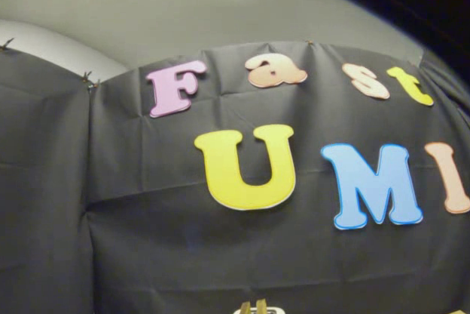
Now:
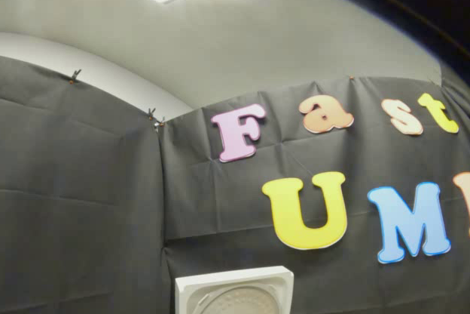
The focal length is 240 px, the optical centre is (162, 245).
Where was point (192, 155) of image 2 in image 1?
[121, 112]
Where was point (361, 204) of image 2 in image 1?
[314, 161]
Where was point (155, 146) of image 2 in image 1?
[84, 106]
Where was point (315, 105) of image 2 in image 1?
[264, 62]
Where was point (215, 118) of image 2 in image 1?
[150, 76]
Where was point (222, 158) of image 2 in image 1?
[153, 113]
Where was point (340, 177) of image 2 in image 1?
[287, 130]
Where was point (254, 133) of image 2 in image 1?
[190, 88]
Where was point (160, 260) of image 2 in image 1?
[81, 227]
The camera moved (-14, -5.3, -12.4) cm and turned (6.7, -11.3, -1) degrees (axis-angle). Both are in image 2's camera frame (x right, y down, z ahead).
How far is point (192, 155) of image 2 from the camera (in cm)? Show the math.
Match in image 1: (121, 112)
Lens distortion: too large to triangulate
Depth by eye ≈ 121.2 cm
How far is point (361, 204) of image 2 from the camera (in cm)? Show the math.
Match in image 1: (314, 161)
Lens distortion: too large to triangulate
Depth by eye ≈ 65.1 cm
